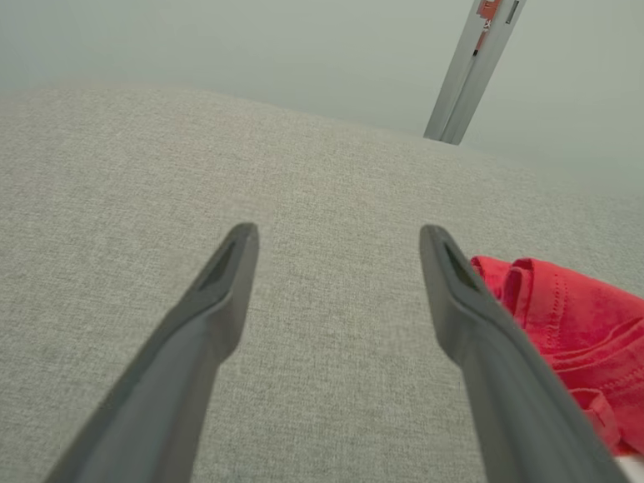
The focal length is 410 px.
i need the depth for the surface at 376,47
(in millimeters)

about 668 millimeters

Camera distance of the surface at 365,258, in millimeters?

about 268 millimeters

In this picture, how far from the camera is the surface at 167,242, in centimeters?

about 24.8 centimeters

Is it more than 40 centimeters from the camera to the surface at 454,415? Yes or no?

no

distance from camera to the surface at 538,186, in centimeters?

about 40.5 centimeters

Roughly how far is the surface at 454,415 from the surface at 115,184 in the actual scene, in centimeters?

about 25.7 centimeters

